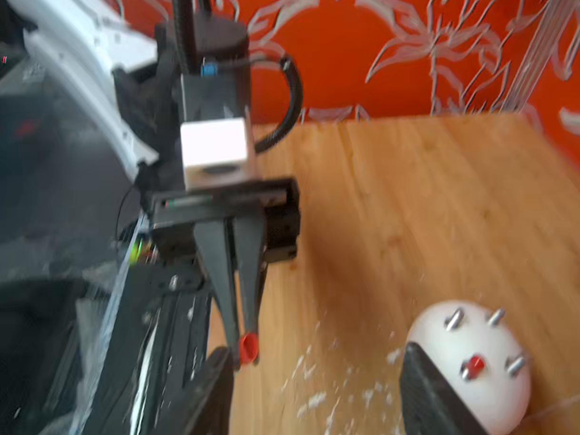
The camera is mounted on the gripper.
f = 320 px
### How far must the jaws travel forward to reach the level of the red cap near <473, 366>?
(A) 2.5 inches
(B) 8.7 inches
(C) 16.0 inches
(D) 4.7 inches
(D) 4.7 inches

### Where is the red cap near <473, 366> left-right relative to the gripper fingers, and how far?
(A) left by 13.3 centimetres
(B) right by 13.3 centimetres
(B) right by 13.3 centimetres

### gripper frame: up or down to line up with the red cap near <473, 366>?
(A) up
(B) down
(B) down

